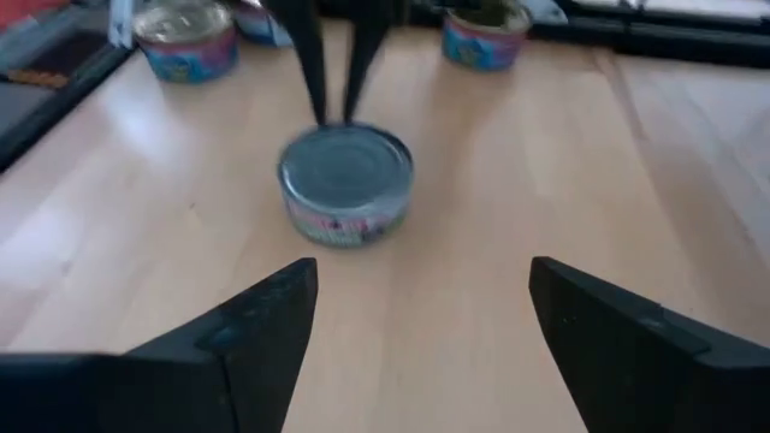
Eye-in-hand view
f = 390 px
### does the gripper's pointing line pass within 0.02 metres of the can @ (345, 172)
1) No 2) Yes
1) No

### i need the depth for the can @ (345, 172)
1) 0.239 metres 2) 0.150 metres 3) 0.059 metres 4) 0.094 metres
1) 0.239 metres

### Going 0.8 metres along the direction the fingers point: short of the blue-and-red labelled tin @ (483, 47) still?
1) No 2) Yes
1) No

